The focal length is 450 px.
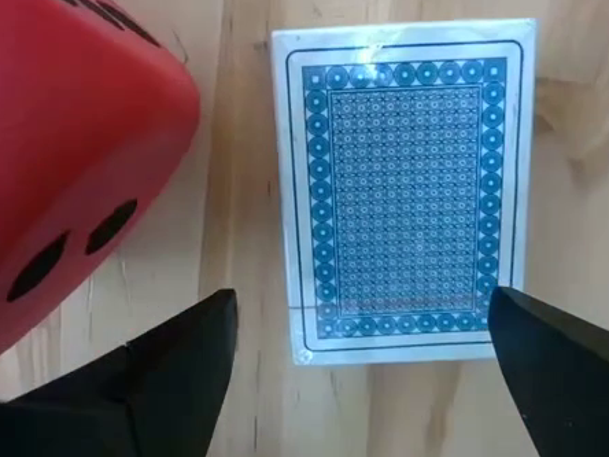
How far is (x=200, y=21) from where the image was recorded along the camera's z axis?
0.410 ft

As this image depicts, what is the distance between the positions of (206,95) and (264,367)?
0.09 meters

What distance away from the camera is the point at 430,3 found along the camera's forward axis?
0.400 feet

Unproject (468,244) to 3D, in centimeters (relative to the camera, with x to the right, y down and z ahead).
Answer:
(4.5, 0.4, 11.9)

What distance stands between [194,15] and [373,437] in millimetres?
147

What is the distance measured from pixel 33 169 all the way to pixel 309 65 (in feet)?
0.22

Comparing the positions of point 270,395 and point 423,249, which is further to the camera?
point 270,395

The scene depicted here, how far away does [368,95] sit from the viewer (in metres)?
0.11

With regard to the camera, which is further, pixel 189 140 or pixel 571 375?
pixel 189 140

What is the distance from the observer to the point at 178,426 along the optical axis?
7.4 centimetres

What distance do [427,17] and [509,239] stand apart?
0.07m

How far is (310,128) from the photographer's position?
113mm

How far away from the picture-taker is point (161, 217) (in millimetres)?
139

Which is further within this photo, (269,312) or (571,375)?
(269,312)

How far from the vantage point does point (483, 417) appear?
0.15 meters

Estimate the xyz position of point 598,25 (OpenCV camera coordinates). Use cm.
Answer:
(8.4, -5.8, 12.1)

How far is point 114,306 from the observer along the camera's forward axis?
14.7 cm
